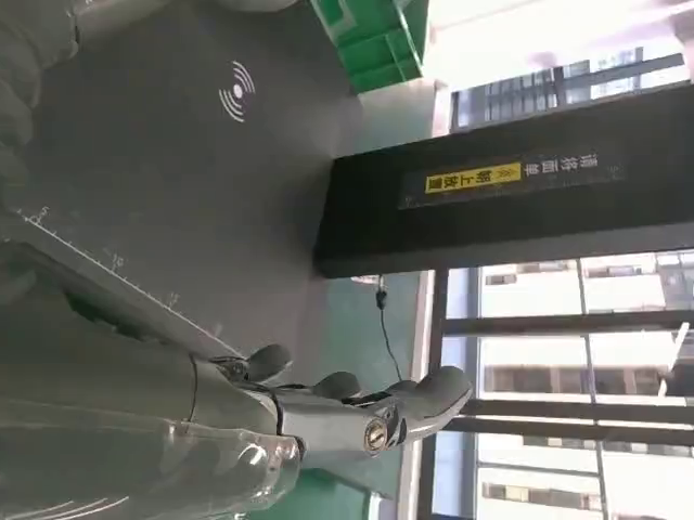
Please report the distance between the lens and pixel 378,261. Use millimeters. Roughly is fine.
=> 468
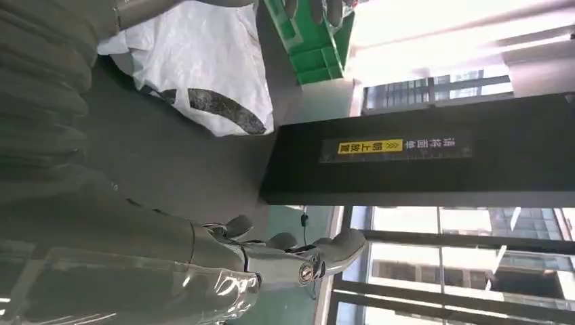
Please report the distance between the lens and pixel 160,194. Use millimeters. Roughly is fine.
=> 288
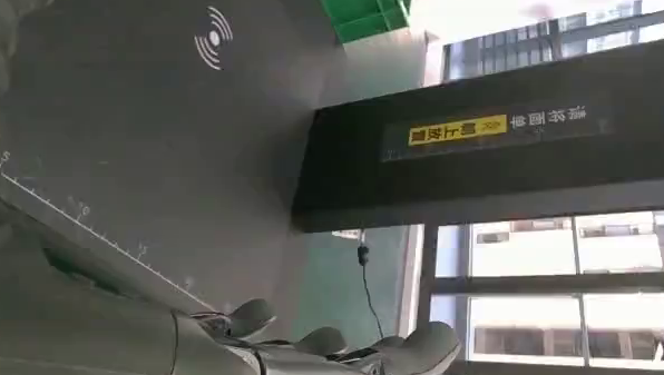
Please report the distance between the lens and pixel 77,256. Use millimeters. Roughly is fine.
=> 266
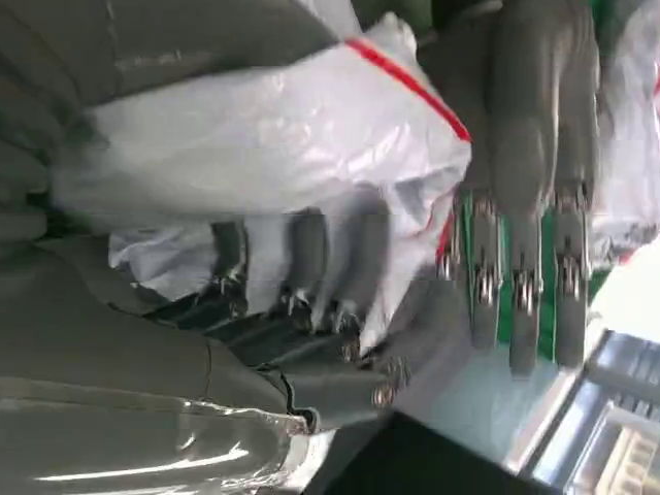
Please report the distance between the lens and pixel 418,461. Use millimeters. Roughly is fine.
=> 373
